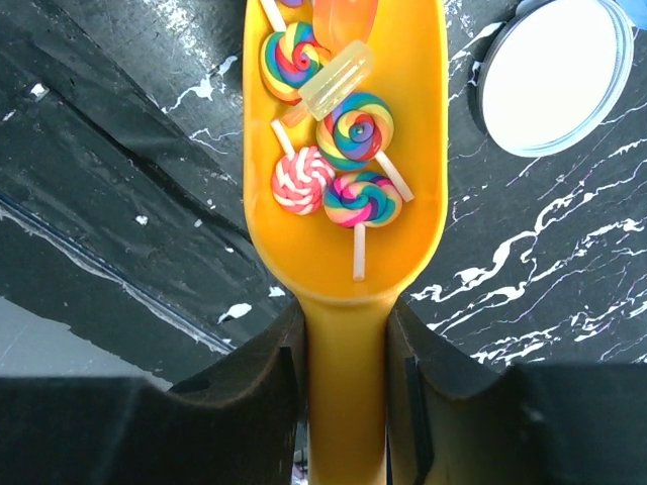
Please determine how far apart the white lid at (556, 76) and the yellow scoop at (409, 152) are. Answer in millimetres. 148 mm
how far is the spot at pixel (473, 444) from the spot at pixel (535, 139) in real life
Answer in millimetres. 246 mm
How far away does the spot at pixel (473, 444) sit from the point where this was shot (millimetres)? 47 mm
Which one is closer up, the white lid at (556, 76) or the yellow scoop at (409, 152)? The yellow scoop
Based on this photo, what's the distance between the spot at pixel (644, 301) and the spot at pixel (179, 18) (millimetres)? 426 mm
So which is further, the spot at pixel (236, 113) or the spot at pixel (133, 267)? The spot at pixel (133, 267)
